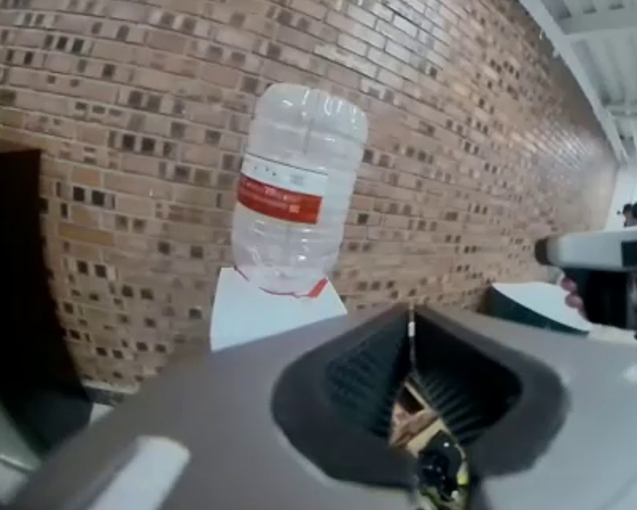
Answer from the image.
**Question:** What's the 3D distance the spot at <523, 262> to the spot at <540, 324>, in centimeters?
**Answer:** Just about 78.4 centimeters.

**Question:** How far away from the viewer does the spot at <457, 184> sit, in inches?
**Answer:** Close to 38.0 inches.

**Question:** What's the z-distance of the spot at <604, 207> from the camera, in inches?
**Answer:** It's 79.7 inches away.

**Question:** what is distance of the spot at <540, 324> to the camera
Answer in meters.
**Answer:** 0.907 meters from the camera.

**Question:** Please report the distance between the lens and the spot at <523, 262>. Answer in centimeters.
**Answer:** Depth: 145.5 centimeters.

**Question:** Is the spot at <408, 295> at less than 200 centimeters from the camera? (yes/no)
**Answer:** Yes

